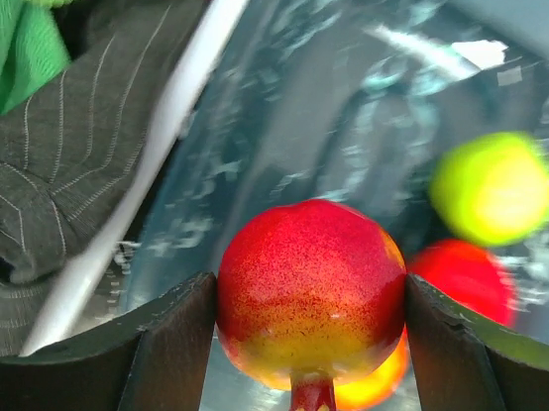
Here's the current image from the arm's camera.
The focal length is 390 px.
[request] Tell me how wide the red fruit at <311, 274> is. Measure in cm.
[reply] Looks like 6.9 cm.
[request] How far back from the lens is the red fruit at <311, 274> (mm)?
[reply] It's 120 mm away.
